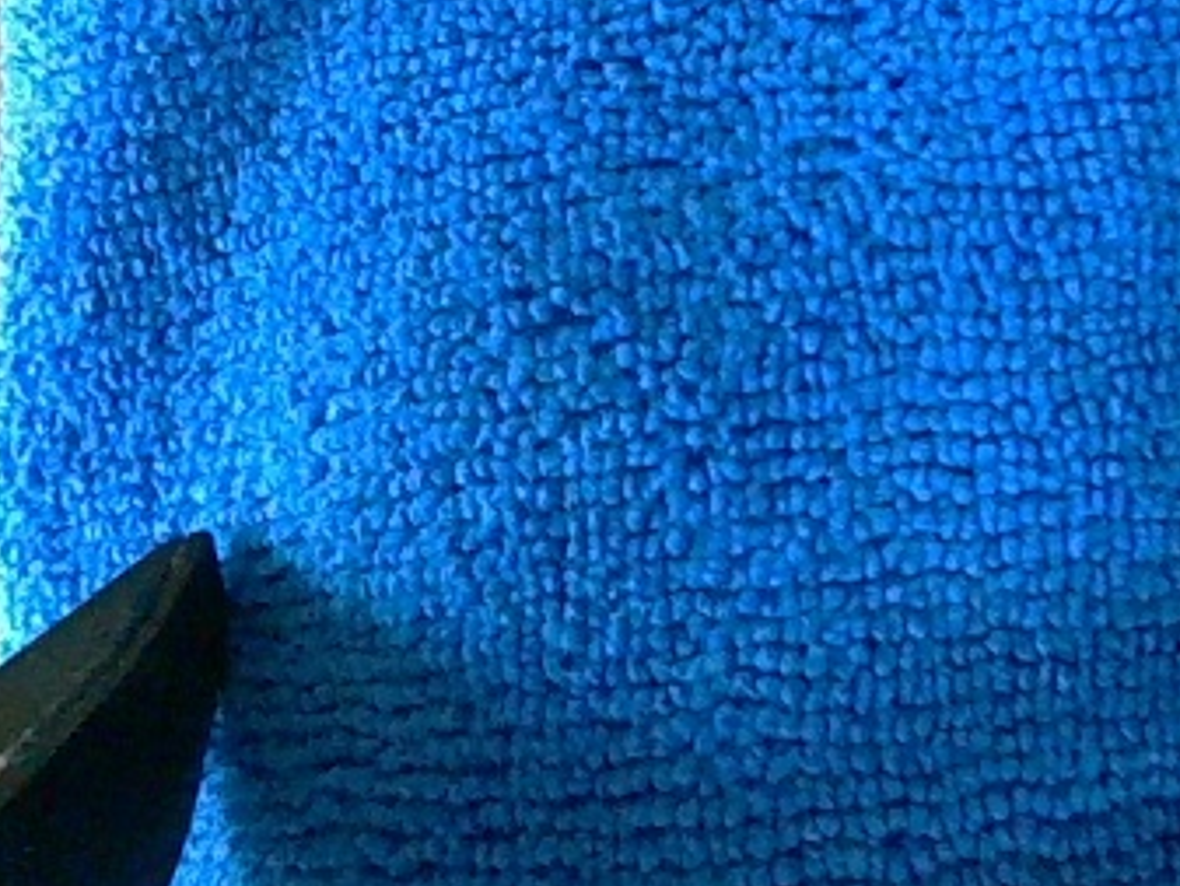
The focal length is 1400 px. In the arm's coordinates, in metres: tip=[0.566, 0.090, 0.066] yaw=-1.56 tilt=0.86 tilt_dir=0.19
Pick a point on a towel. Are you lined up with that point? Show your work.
Towel: at (614, 141)
Going straight down, the gripper lands at: (765, 596)
Offset right in the image: about -0.009 m
Offset up in the image: about 0.028 m
Image right, in the arm's axes = (cos(yaw), sin(yaw)) = (cos(-1.56), sin(-1.56)) = (0.011, -1.000)
Image up, in the arm's axes = (-sin(yaw), cos(yaw)) = (1.000, 0.011)
Move = offset right * image right + offset up * image up = -0.009 * (0.011, -1.000) + 0.028 * (1.000, 0.011) = (0.028, 0.009) m
New position = tip + move = (0.566, 0.090) + (0.028, 0.009) = (0.594, 0.099) m
Length of the move = sqrt(0.028^2 + 0.009^2) = 0.029 m
Lined up (within 0.02 m)? 0.029 >= 0.02, so no
